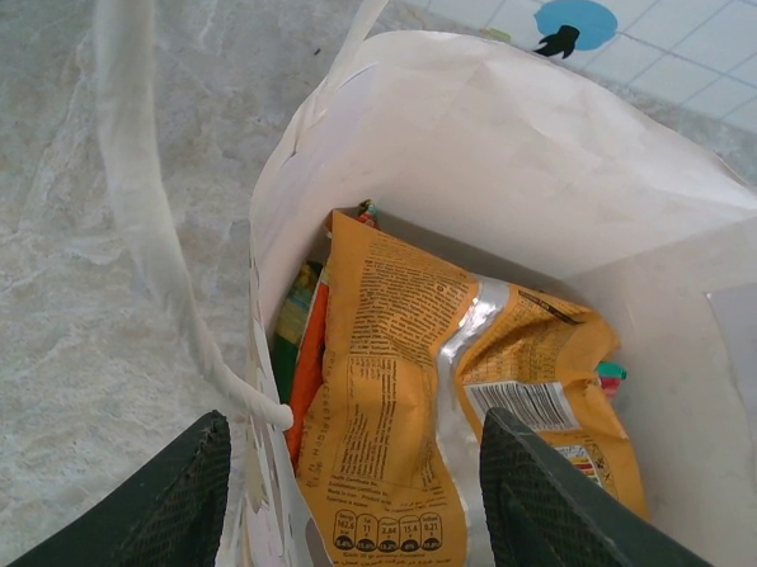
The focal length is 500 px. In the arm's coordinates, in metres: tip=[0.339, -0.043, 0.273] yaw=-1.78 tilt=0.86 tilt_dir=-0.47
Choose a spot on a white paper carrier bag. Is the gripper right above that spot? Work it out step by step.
White paper carrier bag: at (475, 141)
Where the gripper would land: (239, 440)
Error right in the image ≈ 0.063 m
Error up in the image ≈ 0.106 m
Image right, in the arm's axes = (cos(yaw), sin(yaw)) = (cos(-1.78), sin(-1.78)) = (-0.208, -0.978)
Image up, in the arm's axes = (-sin(yaw), cos(yaw)) = (0.978, -0.208)
Move = error right × image right + error up × image up = 0.063 × (-0.208, -0.978) + 0.106 × (0.978, -0.208) = (0.091, -0.084) m
Goal = tip + move = (0.339, -0.043) + (0.091, -0.084) = (0.430, -0.127) m
Length of the move = √(0.091² + (-0.084)²) = 0.124 m
Lined up (within 0.02 m)? 0.124 ≥ 0.02, so no
